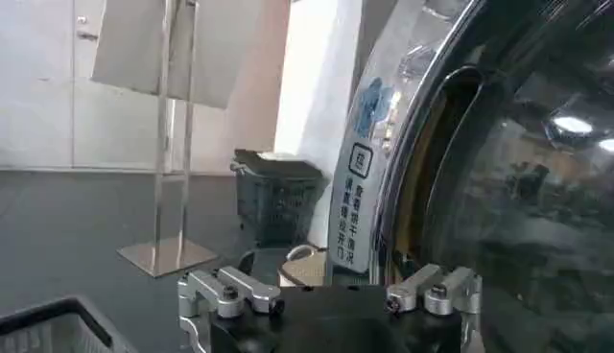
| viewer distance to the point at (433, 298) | 13cm |
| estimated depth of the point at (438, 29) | 21cm |
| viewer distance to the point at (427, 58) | 22cm |
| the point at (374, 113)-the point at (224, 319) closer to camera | the point at (224, 319) |
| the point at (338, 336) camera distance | 12cm |
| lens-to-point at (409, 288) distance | 14cm |
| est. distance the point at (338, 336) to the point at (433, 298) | 4cm |
